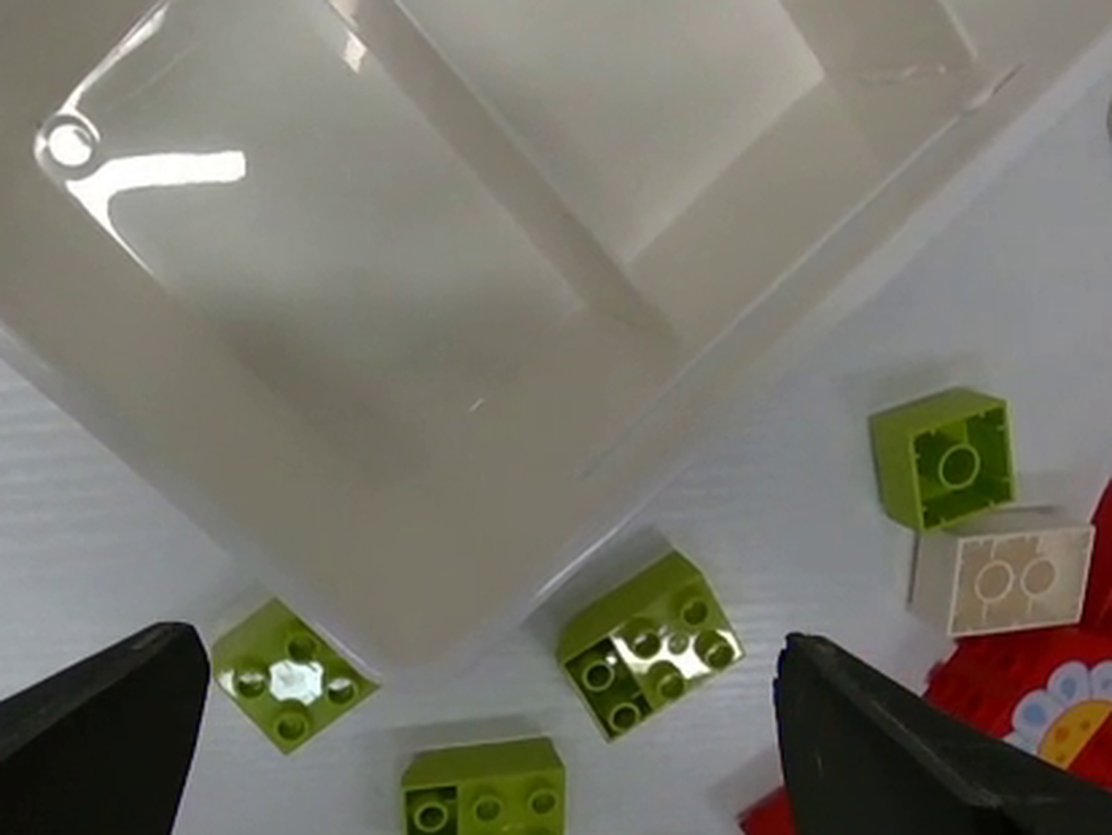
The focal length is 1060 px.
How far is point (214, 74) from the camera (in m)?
0.242
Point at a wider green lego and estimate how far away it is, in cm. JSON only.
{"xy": [655, 637], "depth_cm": 29.2}
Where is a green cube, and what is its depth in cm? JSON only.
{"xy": [941, 448], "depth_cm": 29.6}
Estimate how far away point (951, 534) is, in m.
0.308
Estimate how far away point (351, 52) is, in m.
0.247
